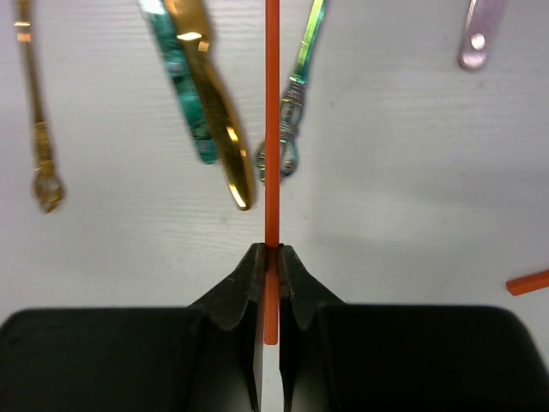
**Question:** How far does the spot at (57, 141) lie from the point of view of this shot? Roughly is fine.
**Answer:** 9 in

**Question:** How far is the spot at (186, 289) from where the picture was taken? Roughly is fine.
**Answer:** 10 in

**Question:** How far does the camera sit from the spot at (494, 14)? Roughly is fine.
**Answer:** 6 in

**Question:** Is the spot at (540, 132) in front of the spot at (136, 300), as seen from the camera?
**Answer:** yes

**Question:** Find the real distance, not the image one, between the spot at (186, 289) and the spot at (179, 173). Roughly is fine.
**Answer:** 3 in

